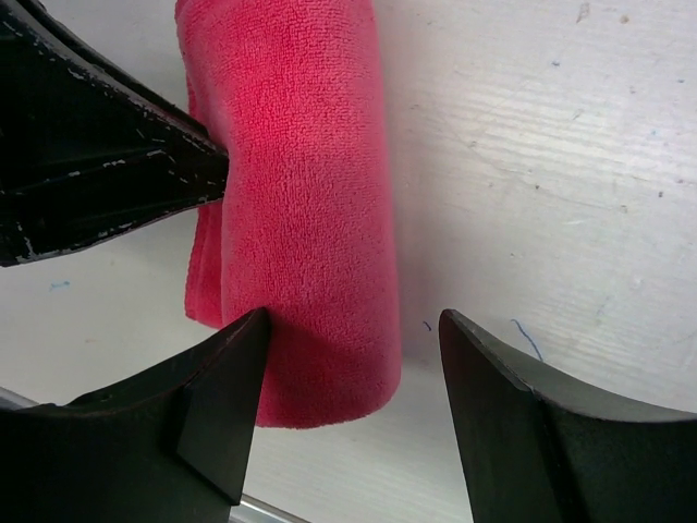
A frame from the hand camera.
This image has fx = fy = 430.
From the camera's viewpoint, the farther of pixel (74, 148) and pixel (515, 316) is pixel (515, 316).
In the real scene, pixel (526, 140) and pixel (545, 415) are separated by 13.8 cm, point to point.
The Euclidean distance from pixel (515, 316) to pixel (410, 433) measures 7.7 cm.
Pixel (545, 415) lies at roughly 7.0 cm from the camera.
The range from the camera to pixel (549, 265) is 18.2 cm.
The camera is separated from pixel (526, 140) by 17.7 cm.
